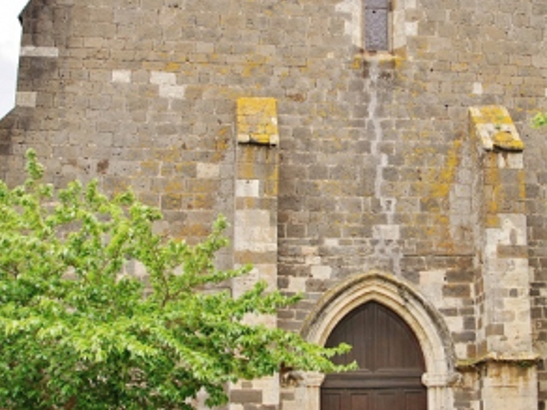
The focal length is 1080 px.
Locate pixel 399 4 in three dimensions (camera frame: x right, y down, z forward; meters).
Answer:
(2.21, -3.52, 18.65)

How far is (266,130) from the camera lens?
17.0 m

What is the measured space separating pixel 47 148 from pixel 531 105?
8.14 m

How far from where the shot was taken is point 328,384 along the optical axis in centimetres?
1731

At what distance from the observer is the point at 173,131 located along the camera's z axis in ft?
58.4

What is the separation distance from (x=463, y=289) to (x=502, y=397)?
6.73 feet

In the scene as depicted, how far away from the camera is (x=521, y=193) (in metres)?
17.1

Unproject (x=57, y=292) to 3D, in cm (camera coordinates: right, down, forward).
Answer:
(-238, 97, 1227)

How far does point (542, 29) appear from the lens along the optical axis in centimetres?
1882

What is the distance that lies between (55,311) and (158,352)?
1.14 m

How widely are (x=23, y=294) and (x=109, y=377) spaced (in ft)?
4.53

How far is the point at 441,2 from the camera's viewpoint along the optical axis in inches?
735

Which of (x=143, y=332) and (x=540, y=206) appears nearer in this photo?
(x=143, y=332)

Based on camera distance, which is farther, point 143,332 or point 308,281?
point 308,281

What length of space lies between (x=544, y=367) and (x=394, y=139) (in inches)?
177

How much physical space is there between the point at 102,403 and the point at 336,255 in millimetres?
6205

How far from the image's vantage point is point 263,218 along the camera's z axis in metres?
16.6

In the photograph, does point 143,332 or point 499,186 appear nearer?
point 143,332

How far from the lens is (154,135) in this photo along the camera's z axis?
58.2 feet

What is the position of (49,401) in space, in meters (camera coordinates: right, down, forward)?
(-2.38, 2.10, 11.93)

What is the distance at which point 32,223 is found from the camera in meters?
12.7
